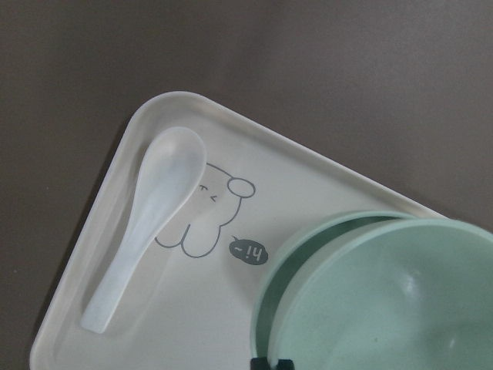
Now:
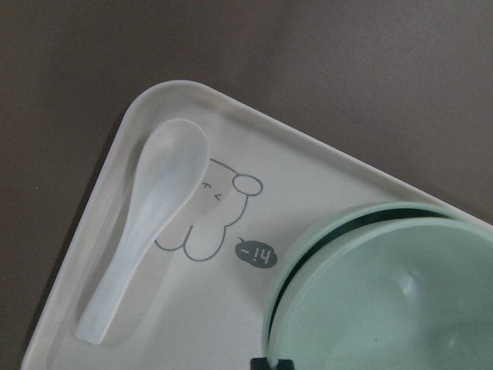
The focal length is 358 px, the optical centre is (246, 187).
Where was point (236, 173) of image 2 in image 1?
[230, 177]
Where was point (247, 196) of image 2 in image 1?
[241, 198]
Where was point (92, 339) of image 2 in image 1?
[96, 328]
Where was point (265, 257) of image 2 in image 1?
[257, 255]
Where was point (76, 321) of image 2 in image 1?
[81, 312]
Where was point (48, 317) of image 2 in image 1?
[56, 307]
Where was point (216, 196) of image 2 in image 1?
[212, 197]
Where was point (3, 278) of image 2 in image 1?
[15, 271]
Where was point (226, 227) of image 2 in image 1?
[220, 226]
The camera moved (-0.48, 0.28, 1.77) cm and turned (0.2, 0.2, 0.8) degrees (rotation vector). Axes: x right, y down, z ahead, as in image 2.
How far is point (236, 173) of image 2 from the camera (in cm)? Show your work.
In image 1: (230, 177)
Lens distortion: small
Without the rotation = (230, 177) rotated by (-0.2, -0.2, -0.8) degrees = (229, 178)
Shift in x = 229 - 236 = -7 px, too small to triangulate
Estimated depth: about 21.7 cm
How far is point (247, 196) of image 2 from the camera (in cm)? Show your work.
In image 1: (241, 198)
Lens distortion: small
Without the rotation = (241, 198) rotated by (-0.2, -0.2, -0.8) degrees = (240, 199)
Shift in x = 240 - 247 = -7 px, too small to triangulate
Estimated depth: about 22.1 cm
